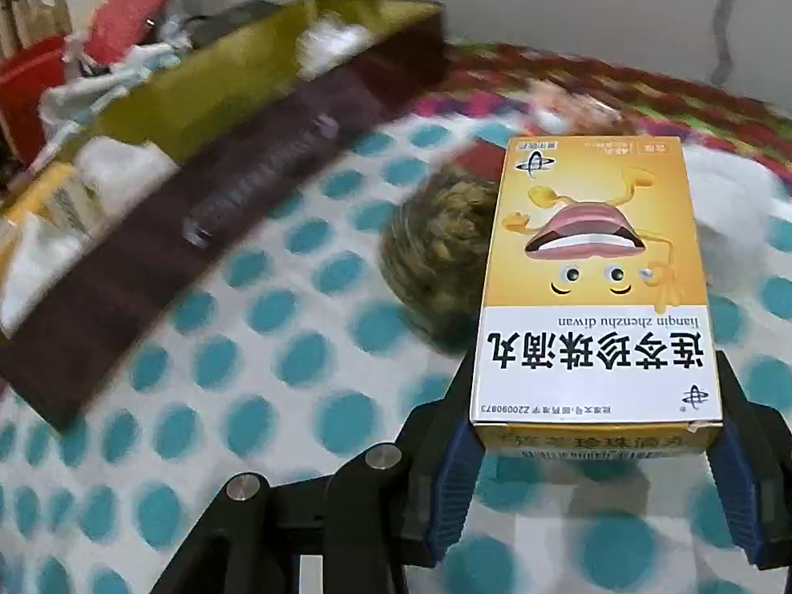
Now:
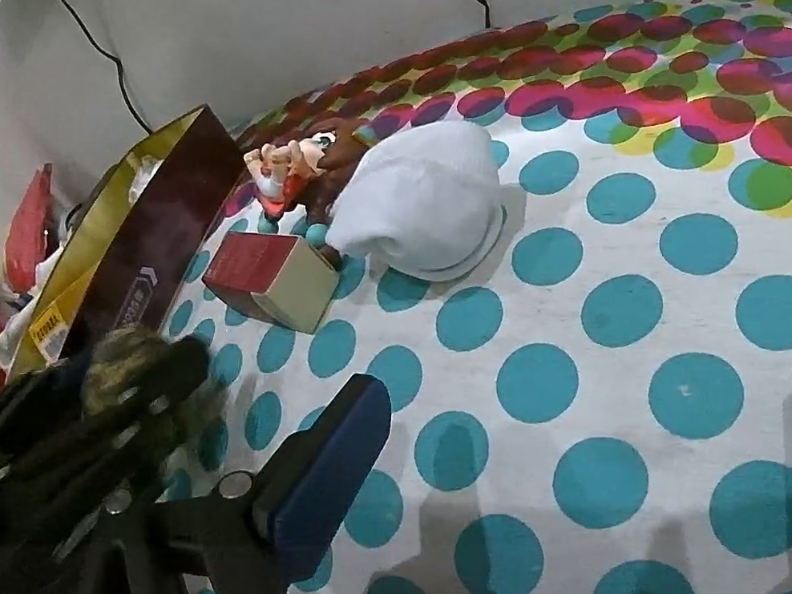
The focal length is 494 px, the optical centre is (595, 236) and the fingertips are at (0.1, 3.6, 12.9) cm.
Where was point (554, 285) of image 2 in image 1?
[787, 321]
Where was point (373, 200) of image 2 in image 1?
[719, 199]
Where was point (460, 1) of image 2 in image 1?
[703, 48]
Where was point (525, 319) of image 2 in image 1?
[764, 337]
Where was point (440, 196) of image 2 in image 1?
[748, 220]
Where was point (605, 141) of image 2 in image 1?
out of view
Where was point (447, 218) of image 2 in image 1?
[744, 239]
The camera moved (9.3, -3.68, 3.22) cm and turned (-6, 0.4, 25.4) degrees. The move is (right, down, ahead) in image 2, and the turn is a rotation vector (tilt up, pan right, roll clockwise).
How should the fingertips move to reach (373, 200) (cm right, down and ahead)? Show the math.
In image 1: (719, 199)
Lens distortion: large, but it has little effect on this depth
Without the rotation = (719, 199) rotated by (6, -0.4, -25.4) degrees = (678, 98)
Shift in x = 678 - 373 = 305 px
Pixels from centre = 678 - 595 = 83 px
Depth = (focal length · move right - pixels from centre · move ahead) / shift = (494 · 9.3 - 83 · 3.22) / 305 = (4594.2 - 267.26) / 305 = 4326.94 / 305 = 14.2 cm
Right of the camera ≈ -6.9 cm
Down from the camera ≈ -1.1 cm
From the fingertips = (right, down, depth) - fingertips = (-6.9, -1.1, 14.2) - (0.1, 3.6, 12.9) = (-7.0, -4.7, 1.3) cm
Would closing now pinch that exact spot? no
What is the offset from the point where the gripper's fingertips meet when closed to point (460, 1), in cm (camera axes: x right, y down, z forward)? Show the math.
In image 1: (703, 48)
Lens distortion: too large to triangulate
Depth ≈ 28.7 cm
Right of the camera ≈ -8.8 cm
Down from the camera ≈ -15.3 cm
From the fingertips = (right, down, depth) - fingertips = (-8.8, -15.3, 28.7) - (0.1, 3.6, 12.9) = (-8.9, -18.9, 15.8) cm
Would closing now pinch that exact spot? no
